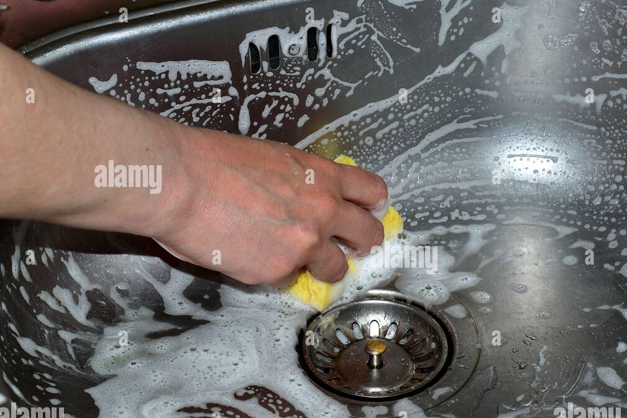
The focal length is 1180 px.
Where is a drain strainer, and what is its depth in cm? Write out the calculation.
Location: (376, 349)
Opposite edges: (303, 349), (448, 347)
Apparent size = √((448 − 303)² + (349 − 347)²) = 145 px
True size ≈ 8.1 cm
Distance = focal length × true size / apparent size = 1180 × 8.1 / 145 = 65.9 cm
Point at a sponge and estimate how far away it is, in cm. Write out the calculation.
Location: (334, 290)
Opposite edges: (309, 304), (388, 207)
Apparent size = √((388 − 309)² + (304 − 207)²) = 125 px
True size ≈ 7.0 cm
Distance = focal length × true size / apparent size = 1180 × 7.0 / 125 = 66.1 cm
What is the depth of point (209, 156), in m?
0.57
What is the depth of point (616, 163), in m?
0.72
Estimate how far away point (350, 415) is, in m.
0.61
